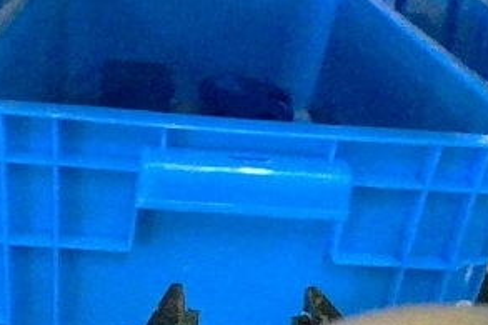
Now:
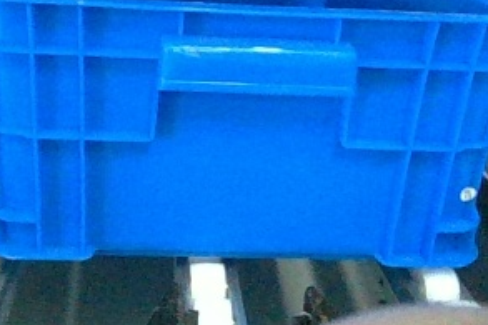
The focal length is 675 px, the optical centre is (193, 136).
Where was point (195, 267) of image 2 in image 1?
out of view
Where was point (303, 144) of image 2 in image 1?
[292, 255]
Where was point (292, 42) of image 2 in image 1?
[282, 160]
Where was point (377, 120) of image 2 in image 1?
[371, 236]
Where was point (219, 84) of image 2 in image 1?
[201, 208]
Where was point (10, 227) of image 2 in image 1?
out of view
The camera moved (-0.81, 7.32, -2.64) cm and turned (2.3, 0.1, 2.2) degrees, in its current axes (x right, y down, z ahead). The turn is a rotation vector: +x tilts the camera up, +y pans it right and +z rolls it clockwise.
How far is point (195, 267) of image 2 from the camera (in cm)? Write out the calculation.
In image 1: out of view, so can't triangulate
Depth: about 42.4 cm
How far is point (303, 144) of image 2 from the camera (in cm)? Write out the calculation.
In image 1: (292, 255)
Lens distortion: small
With the camera's turn undone = (292, 255) rotated by (-2.3, -0.1, -2.2) degrees = (297, 279)
Parallax in y = 279 - 144 = 135 px
Pixels from centre = 279 - 136 = 143 px
Depth = (focal length * move down - pixels from centre * move ahead) / parallax = (675 * 7.32 - 143 * (-2.64)) / 135 = (4941 - (-377.52)) / 135 = 5318.52 / 135 = 39.4 cm
